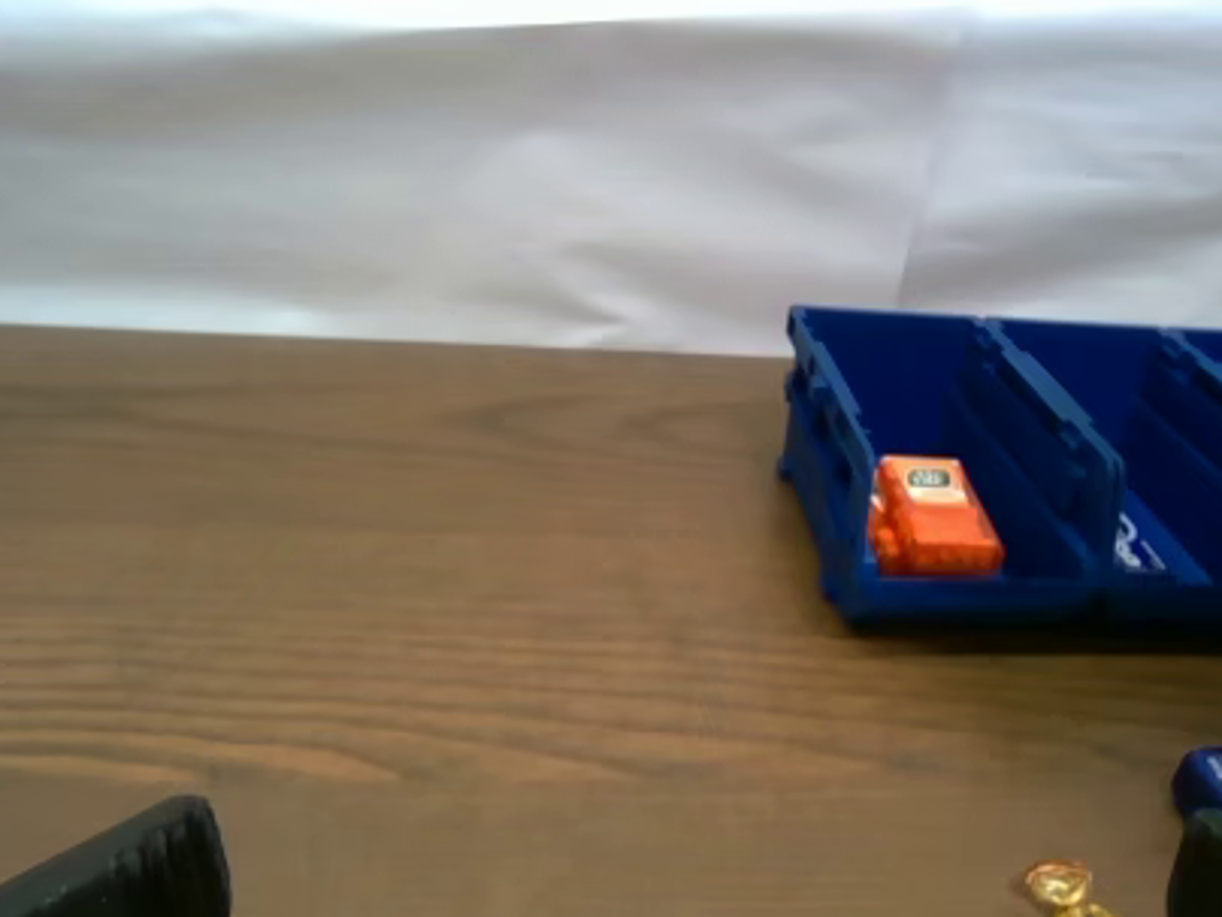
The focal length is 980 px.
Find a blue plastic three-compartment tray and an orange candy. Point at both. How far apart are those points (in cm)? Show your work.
Blue plastic three-compartment tray: at (1159, 519), depth ≈ 48.5 cm
Orange candy: at (936, 519), depth ≈ 39.1 cm
Offset in the image plane ≈ 13.6 cm
Depth offset = 48.5 − 39.1 = 9.4 cm
Straight-line distance = √(offset in the image plane² + depth offset²) = √(13.6² + 9.4²) = 16.5 cm
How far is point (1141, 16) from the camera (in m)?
0.527
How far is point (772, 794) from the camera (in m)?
0.325
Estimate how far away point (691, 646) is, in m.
0.386
